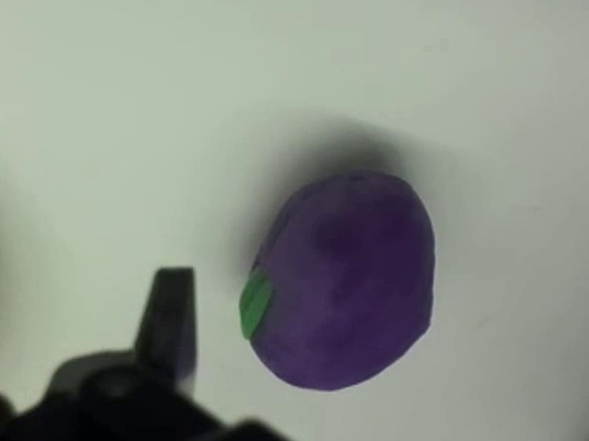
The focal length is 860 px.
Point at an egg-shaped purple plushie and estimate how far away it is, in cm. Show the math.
Position in the image: (337, 299)
Edge pixels: (337, 175), (337, 388)
Span in pixels = 388 - 175 = 213 px
Physical span ≈ 7.8 cm
Depth = focal length · physical span / span in pixels = 860 · 7.8 / 213 = 31.5 cm
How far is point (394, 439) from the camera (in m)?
0.40
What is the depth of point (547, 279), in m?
0.37
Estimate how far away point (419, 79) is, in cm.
33.1
